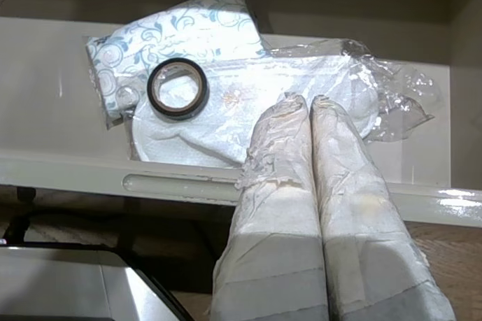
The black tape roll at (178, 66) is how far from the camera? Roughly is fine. 0.48 m.
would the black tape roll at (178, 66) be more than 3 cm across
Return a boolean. True
